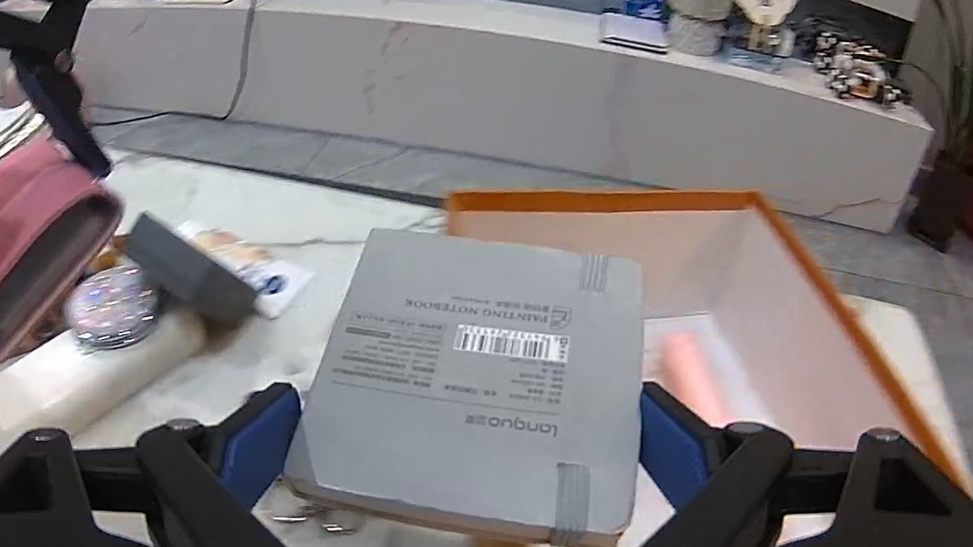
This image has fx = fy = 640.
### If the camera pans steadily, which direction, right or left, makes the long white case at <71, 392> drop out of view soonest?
right

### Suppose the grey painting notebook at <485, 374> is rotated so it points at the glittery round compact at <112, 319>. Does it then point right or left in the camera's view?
left

